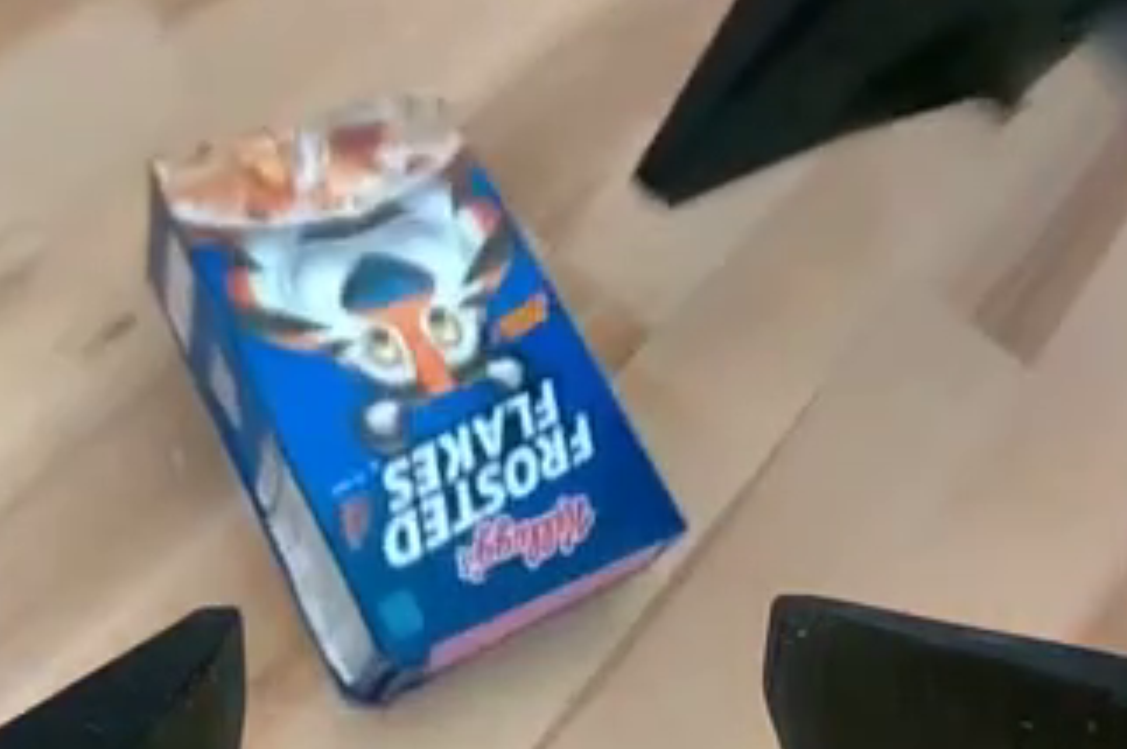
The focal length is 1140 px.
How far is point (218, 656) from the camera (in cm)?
9.8
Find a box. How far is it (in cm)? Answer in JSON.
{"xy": [407, 393], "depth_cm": 23.4}
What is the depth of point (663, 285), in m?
0.325
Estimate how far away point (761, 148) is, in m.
0.251
